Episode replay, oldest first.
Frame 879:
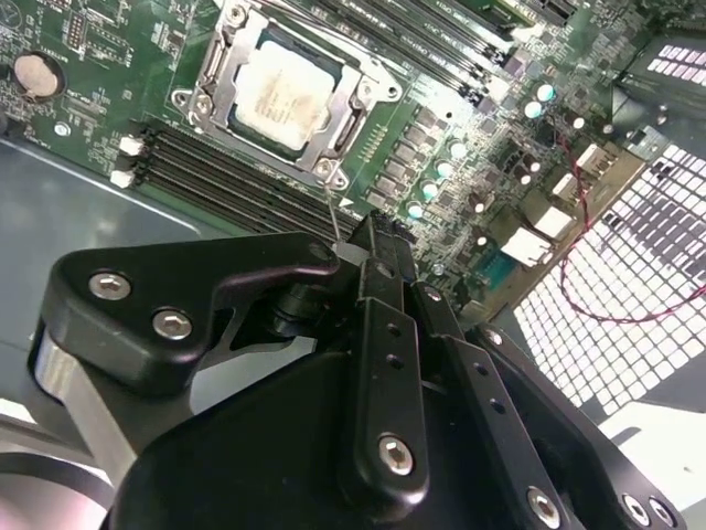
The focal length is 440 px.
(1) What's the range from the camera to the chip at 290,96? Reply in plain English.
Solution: Estimated at 21.6 cm.
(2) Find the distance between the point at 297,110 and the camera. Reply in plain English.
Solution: About 22.0 cm from the camera.
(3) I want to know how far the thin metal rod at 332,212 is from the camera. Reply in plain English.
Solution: The camera is 25.4 cm from the thin metal rod at 332,212.
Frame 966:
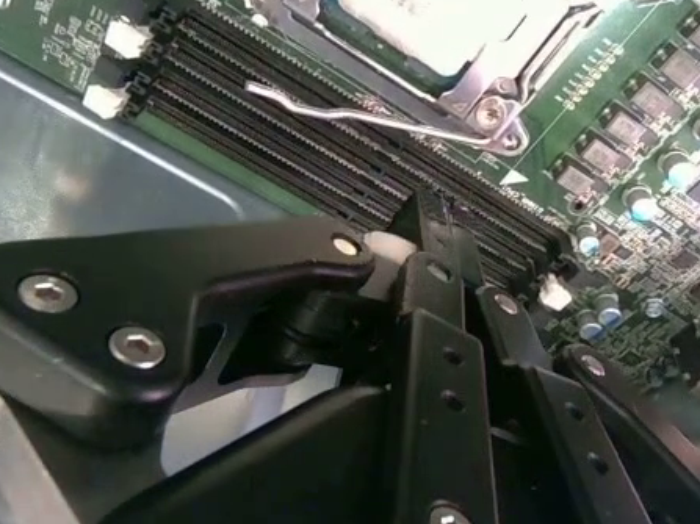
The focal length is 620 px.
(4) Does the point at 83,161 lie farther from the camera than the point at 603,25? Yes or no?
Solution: yes
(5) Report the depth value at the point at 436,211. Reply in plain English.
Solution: 14.8 cm from the camera.
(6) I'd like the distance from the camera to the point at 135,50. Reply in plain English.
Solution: About 16.6 cm from the camera.
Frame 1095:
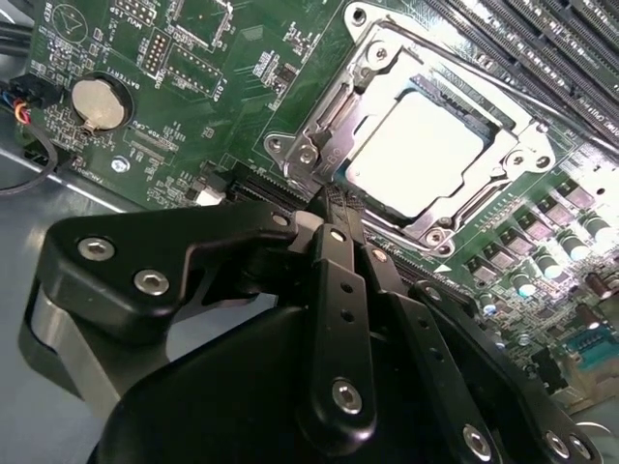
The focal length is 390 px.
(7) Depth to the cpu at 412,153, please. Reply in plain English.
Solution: Close to 14.8 cm.
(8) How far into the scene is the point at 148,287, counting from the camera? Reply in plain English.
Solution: I'd estimate 6.9 cm.
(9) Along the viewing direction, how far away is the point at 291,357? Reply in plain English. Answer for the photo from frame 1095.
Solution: 7.4 cm, roughly.
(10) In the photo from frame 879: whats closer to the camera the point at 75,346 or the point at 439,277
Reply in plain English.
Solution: The point at 75,346 is nearer.
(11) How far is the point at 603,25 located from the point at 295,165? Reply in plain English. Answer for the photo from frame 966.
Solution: About 9.8 cm.
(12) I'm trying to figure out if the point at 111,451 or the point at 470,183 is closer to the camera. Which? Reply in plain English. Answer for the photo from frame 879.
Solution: The point at 111,451 is nearer the lens.
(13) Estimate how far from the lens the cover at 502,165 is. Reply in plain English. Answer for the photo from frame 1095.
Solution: About 15.2 cm from the camera.
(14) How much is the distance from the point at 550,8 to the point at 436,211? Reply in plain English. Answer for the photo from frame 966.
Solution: About 6.2 cm apart.
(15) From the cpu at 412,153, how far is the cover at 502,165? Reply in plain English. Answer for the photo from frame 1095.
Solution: It comes to 3.7 cm.
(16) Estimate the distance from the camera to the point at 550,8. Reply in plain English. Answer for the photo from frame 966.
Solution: Around 15.5 cm.
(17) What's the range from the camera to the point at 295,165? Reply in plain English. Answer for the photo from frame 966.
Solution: Close to 19.8 cm.
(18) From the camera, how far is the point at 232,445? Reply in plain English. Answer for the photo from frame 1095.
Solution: I'd estimate 5.5 cm.
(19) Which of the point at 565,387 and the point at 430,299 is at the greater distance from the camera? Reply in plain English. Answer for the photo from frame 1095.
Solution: The point at 565,387 is the farther one.
